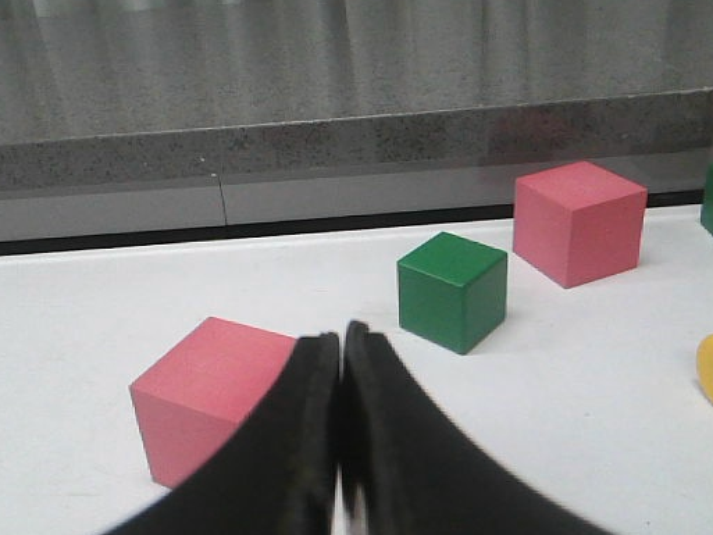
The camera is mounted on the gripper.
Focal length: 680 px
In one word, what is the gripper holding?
Nothing

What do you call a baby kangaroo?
A joey

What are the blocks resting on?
A white surface

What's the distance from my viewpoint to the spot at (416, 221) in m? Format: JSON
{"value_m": 0.571}

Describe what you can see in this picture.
Pinkish-red and green blocks sit on a white surface with a grey speckled edge behind them, a yellow object is partly visible at the right, and dark, blurry gripper jaws are in the foreground.

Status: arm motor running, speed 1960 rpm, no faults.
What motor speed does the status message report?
1960 rpm

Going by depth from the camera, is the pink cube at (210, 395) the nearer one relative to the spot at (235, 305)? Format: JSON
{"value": true}

